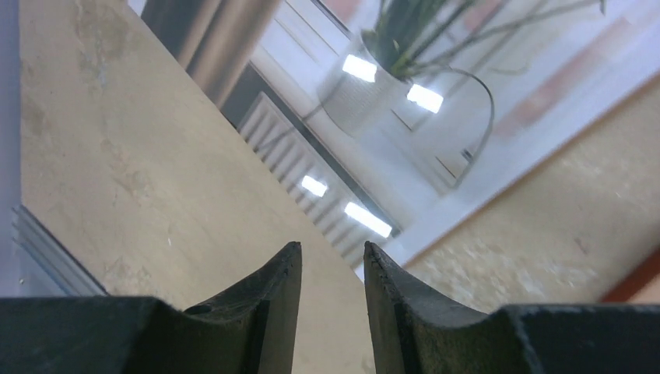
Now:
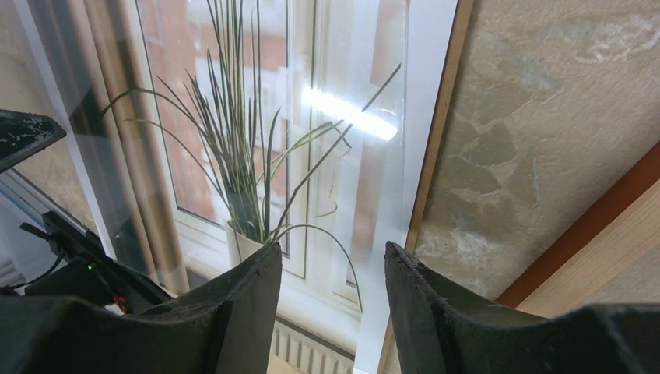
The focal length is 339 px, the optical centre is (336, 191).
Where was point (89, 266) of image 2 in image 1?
hidden
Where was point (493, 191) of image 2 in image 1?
hidden
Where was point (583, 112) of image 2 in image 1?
hidden
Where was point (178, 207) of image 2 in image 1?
hidden
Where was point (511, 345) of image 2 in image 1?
on the gripper
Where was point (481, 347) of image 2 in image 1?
on the gripper
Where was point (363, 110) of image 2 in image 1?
hidden
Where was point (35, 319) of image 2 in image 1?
on the gripper
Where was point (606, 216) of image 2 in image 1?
out of view
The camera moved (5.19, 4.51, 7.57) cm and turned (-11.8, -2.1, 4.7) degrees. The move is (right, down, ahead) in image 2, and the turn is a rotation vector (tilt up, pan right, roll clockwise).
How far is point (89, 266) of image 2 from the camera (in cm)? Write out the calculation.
In image 1: hidden, so can't triangulate
Estimated depth ≈ 37.5 cm
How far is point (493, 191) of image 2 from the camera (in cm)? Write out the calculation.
In image 1: hidden, so can't triangulate
Estimated depth ≈ 13.9 cm
